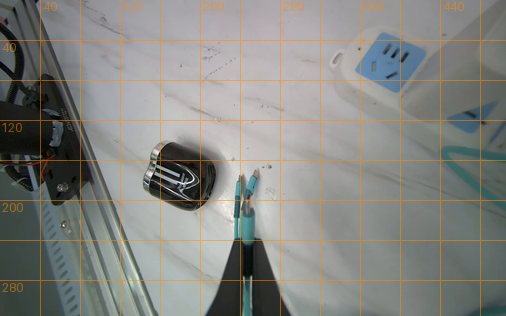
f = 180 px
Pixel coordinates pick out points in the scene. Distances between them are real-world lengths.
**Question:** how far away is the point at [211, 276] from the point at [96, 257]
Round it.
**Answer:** ~16 cm

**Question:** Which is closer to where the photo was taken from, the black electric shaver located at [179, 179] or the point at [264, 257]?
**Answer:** The point at [264, 257]

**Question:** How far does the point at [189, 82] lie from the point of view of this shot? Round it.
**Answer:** ~21 cm

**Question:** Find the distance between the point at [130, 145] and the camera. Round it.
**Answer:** ~23 cm

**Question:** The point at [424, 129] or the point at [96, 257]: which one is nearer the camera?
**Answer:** The point at [424, 129]

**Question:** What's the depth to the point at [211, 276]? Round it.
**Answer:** ~18 cm

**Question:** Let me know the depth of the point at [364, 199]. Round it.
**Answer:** ~15 cm

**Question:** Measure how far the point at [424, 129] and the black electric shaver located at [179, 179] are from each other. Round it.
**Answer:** ~19 cm

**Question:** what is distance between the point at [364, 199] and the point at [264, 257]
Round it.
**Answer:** ~12 cm

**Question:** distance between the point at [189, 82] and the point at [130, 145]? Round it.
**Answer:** ~11 cm

